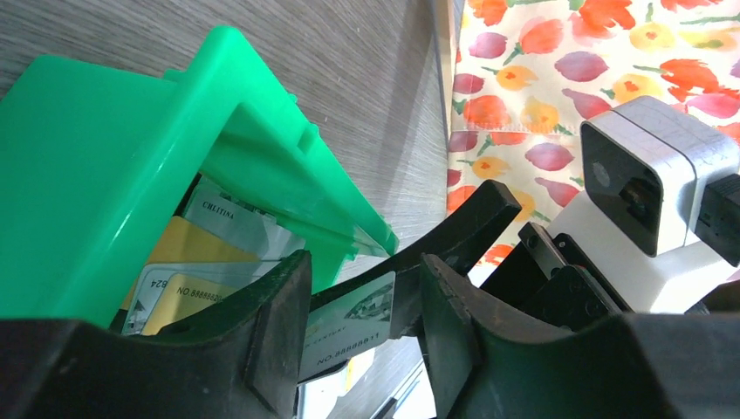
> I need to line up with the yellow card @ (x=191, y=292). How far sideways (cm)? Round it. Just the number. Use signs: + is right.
-7
